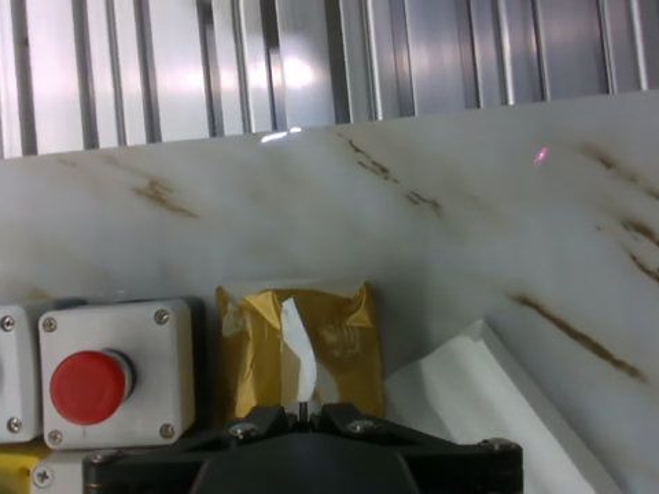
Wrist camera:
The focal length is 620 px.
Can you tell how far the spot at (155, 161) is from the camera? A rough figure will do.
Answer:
38 cm
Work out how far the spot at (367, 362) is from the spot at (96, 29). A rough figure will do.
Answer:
27 cm
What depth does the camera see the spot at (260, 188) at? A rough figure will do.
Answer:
38 cm
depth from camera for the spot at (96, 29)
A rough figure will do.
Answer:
39 cm
